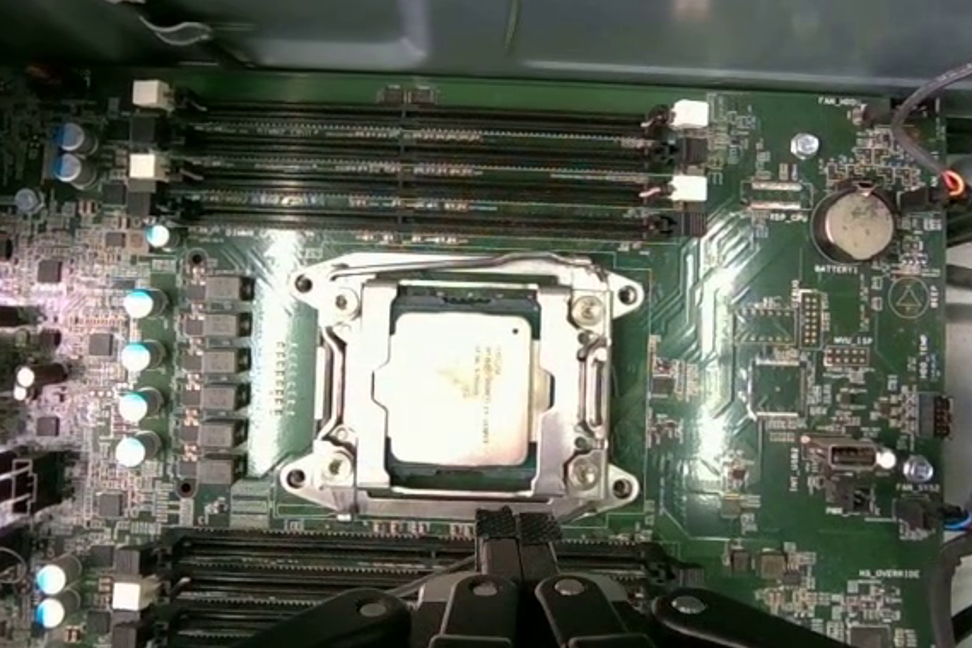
[request] Set the gripper width for the coin battery: how wide is it?
[reply] About 0.024 metres.
[request] Say the depth of the coin battery.
[reply] About 0.194 metres.
[request] Work out how far the cpu cover is from the camera's viewpoint.
[reply] About 0.189 metres.
[request] What distance separates the cpu cover near (374,370) from the coin battery near (853,224)?
[reply] About 0.143 metres.
